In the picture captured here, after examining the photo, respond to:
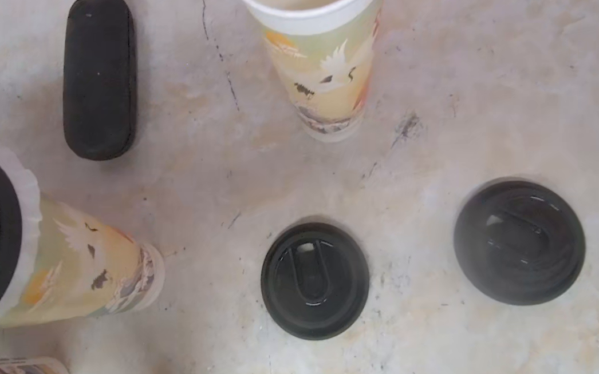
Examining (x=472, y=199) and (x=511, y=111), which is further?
(x=511, y=111)

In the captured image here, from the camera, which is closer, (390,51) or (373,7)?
(373,7)

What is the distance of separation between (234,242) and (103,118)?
0.162 metres

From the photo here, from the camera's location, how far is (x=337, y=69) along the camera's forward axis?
9.43 inches

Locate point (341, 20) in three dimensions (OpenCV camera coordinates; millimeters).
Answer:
(20, -73, 196)

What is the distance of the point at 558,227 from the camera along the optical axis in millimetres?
288

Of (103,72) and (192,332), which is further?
(103,72)

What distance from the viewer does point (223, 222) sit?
0.347m

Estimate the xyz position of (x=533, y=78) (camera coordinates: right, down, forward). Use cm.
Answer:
(19.8, -8.4, 34.4)

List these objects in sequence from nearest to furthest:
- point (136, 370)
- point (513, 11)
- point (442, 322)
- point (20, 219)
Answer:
point (20, 219), point (442, 322), point (136, 370), point (513, 11)

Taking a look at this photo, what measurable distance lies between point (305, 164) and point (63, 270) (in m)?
0.208

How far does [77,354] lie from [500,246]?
0.368 meters

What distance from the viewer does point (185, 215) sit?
35.3cm

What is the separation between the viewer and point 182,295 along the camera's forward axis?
33.3cm

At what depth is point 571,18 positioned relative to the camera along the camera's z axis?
355mm

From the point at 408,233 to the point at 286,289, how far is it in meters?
0.110

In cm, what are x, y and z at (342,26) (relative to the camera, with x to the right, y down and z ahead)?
(2.1, -7.3, 20.0)

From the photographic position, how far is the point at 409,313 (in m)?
0.303

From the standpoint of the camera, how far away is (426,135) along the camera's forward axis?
1.124 ft

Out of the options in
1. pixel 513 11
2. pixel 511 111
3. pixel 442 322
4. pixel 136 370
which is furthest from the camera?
pixel 513 11

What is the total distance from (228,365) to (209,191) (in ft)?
0.480

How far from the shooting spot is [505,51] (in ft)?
1.163

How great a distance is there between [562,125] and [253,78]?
0.270 metres
